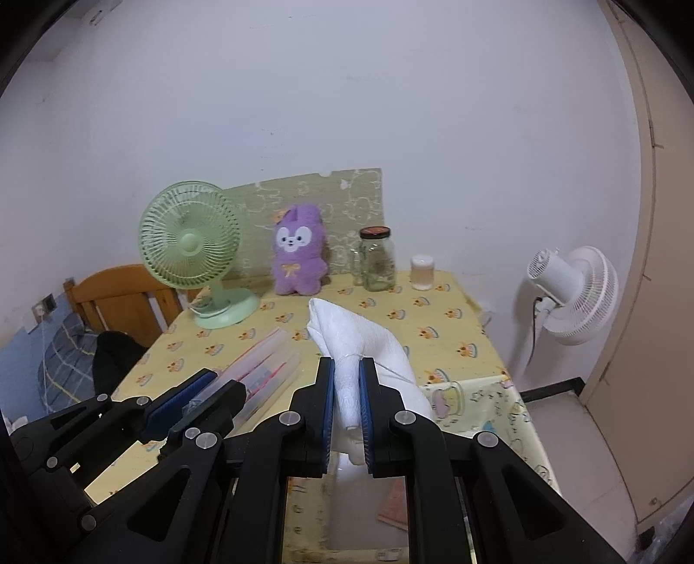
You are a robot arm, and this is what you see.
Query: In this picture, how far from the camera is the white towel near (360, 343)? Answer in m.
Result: Around 0.138 m.
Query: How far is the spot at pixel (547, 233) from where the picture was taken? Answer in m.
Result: Around 0.636 m.
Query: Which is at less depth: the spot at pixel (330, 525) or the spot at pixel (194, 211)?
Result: The spot at pixel (330, 525).
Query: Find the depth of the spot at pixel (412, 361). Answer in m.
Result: Around 0.402 m.
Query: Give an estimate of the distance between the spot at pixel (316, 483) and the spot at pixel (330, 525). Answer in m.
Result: Around 0.072 m.
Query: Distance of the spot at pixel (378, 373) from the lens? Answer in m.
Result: Around 0.137 m.
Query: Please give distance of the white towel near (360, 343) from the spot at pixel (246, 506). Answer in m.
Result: Around 0.102 m.
